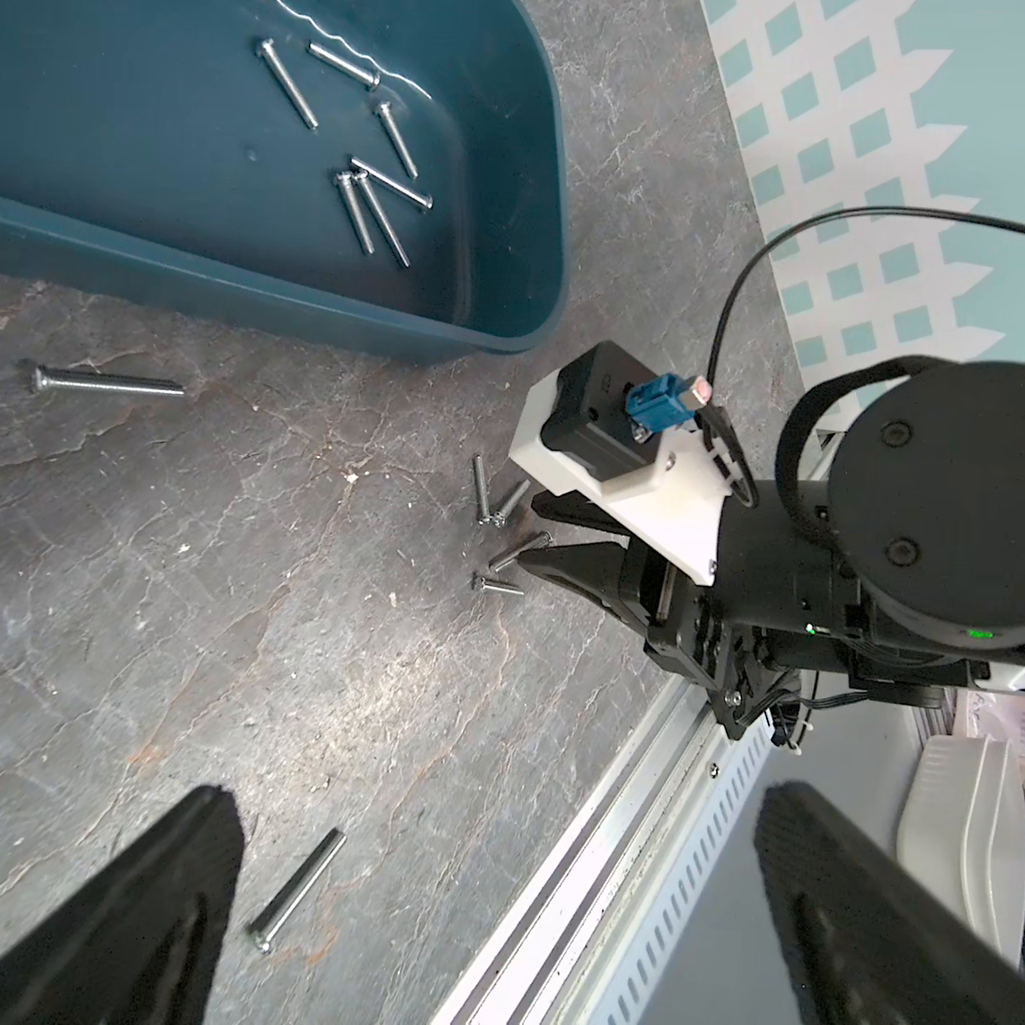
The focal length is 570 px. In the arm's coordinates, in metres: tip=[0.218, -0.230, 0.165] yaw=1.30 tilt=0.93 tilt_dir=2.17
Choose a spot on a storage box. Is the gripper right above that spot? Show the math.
Storage box: pixel (213, 266)
Going straight down, the gripper lands at: (219, 711)
Gap right in the picture ≈ -0.031 m
Gap up in the picture ≈ 0.119 m
Picture right, in the arm's axes = (cos(yaw), sin(yaw)) = (cos(1.30), sin(1.30)) = (0.267, 0.964)
Picture up, in the arm's axes = (-sin(yaw), cos(yaw)) = (-0.964, 0.267)
Move = gap right × picture right + gap up × picture up = -0.031 × (0.267, 0.964) + 0.119 × (-0.964, 0.267) = (-0.123, 0.002) m
Target = tip + move = (0.218, -0.230) + (-0.123, 0.002) = (0.095, -0.228) m
Distance to move = √((-0.123)² + 0.002²) = 0.123 m
Lined up (within 0.02 m)? 0.123 ≥ 0.02, so no
